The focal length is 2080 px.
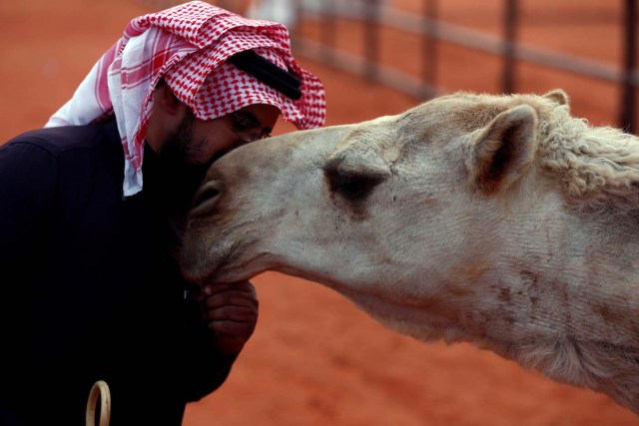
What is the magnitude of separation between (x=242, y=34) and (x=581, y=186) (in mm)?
1303

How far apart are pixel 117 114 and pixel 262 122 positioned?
0.51 m

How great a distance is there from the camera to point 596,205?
17.9ft

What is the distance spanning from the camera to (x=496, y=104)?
19.3 feet

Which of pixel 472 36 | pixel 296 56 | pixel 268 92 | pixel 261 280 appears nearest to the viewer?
pixel 268 92

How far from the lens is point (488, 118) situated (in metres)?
5.85

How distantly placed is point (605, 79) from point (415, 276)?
552 inches

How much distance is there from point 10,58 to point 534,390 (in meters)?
22.2

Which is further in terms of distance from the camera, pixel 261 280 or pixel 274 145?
pixel 261 280

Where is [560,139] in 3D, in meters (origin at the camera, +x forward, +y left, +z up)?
(5.66, -0.66, 0.20)

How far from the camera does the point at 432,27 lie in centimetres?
2591

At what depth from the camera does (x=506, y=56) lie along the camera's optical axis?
23.7 m

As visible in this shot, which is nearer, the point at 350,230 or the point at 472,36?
the point at 350,230

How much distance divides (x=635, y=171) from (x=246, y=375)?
26.9ft

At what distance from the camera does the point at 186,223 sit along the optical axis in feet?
21.2

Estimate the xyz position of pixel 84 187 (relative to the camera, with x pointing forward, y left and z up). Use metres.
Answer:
(5.77, 0.65, 0.07)

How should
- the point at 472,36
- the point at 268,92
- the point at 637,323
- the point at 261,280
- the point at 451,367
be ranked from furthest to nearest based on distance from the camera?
1. the point at 472,36
2. the point at 261,280
3. the point at 451,367
4. the point at 268,92
5. the point at 637,323

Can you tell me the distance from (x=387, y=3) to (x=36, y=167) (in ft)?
118

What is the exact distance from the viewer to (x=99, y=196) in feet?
19.1

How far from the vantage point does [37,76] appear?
3122cm

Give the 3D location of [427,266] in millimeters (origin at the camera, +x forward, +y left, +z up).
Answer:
(5871, -306, -152)

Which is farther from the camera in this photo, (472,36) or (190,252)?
(472,36)

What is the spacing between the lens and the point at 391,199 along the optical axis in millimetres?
5945
